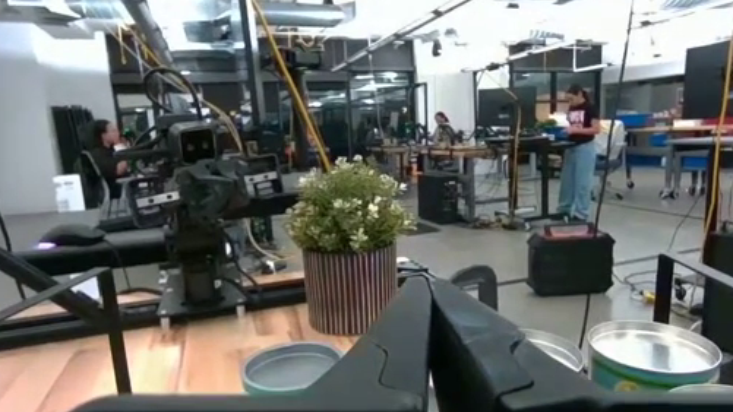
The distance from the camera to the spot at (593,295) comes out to 287.7 centimeters.
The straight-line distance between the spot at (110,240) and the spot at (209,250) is 43.3 centimeters.
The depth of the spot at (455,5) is 470.1 centimeters.
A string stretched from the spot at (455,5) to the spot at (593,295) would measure 318.6 centimeters.
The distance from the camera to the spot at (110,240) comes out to 102.6 centimeters.
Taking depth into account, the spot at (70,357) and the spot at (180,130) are 33.2 centimeters apart.
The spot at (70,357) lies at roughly 62.7 centimeters from the camera.
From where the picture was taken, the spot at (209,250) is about 72.2 centimeters away.
